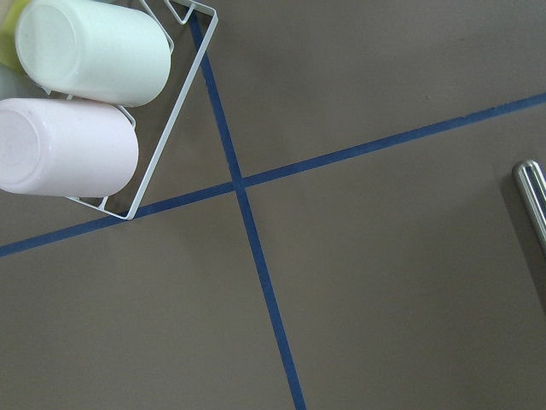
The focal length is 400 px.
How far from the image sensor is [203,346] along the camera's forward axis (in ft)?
1.252

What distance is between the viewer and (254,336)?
382mm

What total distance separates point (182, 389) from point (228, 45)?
0.344m

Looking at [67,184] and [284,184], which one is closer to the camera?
[67,184]

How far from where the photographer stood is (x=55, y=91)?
278 millimetres

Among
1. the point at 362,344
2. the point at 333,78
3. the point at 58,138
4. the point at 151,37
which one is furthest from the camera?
the point at 333,78

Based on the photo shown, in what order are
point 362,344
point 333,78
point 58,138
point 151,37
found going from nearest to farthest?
1. point 58,138
2. point 151,37
3. point 362,344
4. point 333,78

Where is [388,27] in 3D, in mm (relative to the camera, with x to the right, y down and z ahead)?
(118, -185, 408)

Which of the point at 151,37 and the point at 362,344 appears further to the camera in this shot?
the point at 362,344

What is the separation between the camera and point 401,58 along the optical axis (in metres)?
0.405

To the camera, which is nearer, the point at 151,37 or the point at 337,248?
the point at 151,37

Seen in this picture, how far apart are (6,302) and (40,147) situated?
0.238 m

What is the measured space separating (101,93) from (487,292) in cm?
37.9

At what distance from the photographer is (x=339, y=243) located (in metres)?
0.389

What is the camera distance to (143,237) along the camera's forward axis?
1.286ft

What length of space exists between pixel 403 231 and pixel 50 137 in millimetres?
309

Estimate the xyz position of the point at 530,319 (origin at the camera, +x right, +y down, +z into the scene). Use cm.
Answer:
(24.6, 10.8, 37.9)

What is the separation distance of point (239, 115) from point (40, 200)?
8.52 inches

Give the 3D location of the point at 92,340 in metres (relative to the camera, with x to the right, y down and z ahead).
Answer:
(-0.175, 0.129, 0.383)

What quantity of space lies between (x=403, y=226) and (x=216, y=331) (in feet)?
0.683

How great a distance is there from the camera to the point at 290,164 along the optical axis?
15.61 inches

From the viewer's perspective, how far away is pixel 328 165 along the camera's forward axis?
396mm

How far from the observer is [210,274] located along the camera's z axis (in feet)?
1.272
